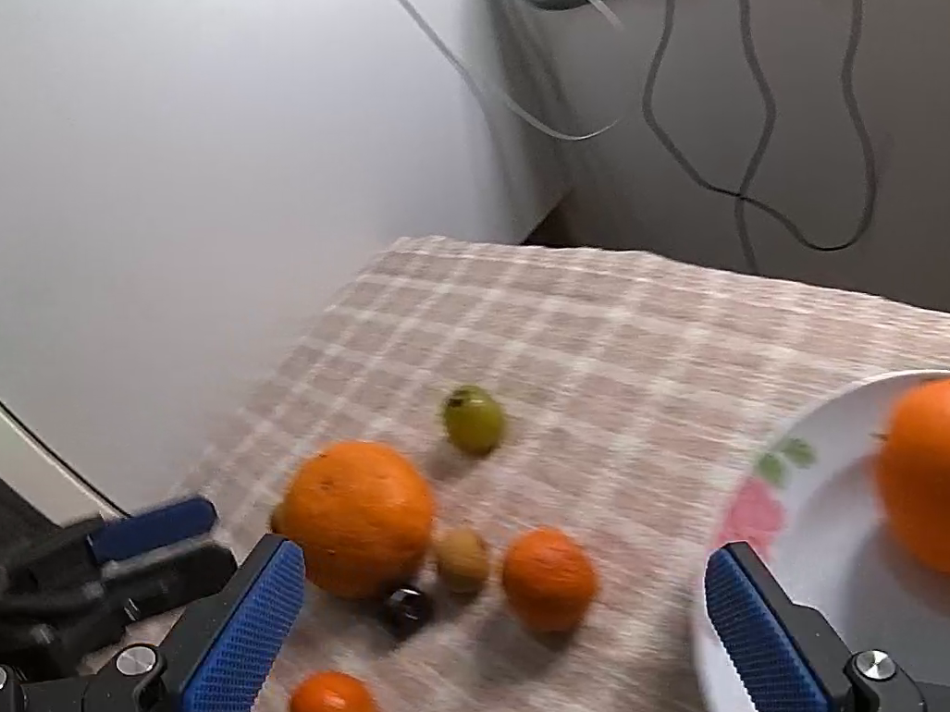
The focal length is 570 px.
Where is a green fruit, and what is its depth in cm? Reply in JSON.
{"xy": [474, 419], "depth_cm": 28.3}
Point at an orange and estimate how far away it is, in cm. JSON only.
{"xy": [360, 510], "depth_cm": 23.3}
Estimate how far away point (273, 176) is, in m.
0.423
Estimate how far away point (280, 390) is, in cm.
40.8
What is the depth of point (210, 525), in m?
0.223
